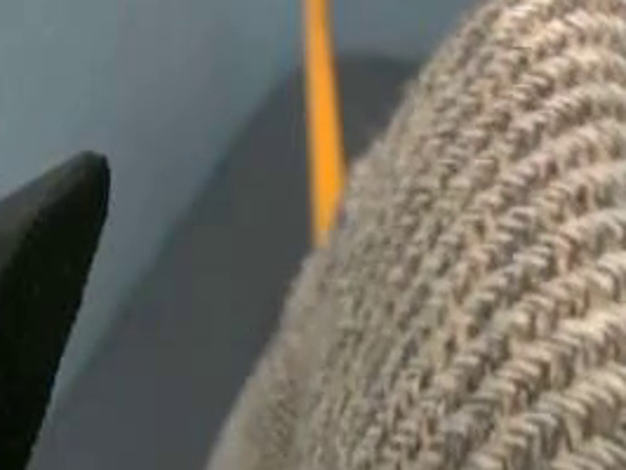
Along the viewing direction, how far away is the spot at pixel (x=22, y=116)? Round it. 0.57m.
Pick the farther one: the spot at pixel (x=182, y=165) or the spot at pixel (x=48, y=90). The spot at pixel (x=182, y=165).
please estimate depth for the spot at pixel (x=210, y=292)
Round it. 0.67m.
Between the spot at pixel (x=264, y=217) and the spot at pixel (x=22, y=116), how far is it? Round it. 0.23m.
